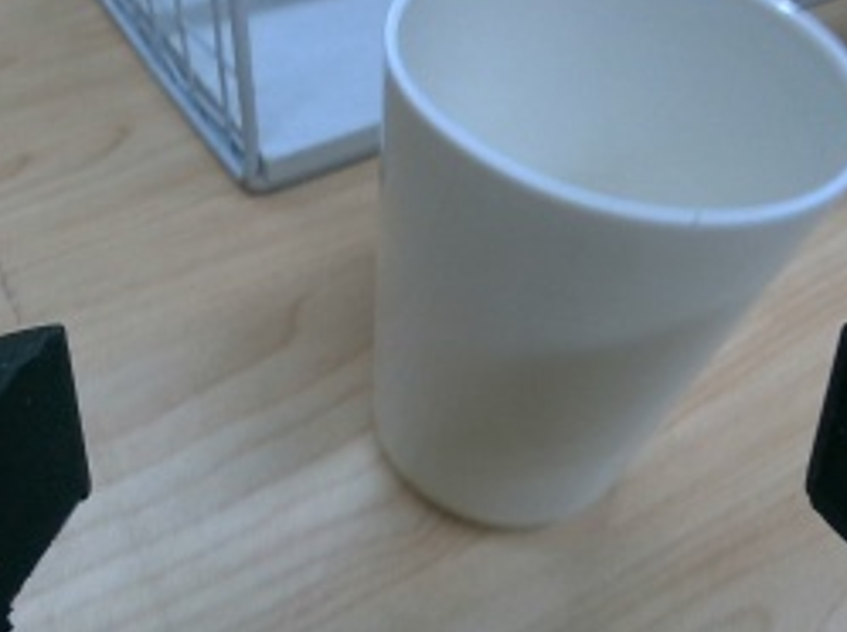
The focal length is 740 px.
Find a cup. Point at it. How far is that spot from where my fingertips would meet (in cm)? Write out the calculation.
Where the fingertips would meet: at (460, 380), depth: about 11.2 cm
Cup: at (630, 110), depth: about 15.1 cm
Forward = object depth - fingertip depth = 15.1 - 11.2 = 3.9 cm
Right of the fingertips: about 3.9 cm
Down from the fingertips: about -5.5 cm
Straight-line distance = sqrt(forward^2 + right^2 + down^2) = sqrt(3.9^2 + 3.9^2 + (-5.5)^2) = 7.8 cm
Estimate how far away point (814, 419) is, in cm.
20.2
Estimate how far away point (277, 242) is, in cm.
22.4
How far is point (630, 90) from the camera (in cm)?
14.9
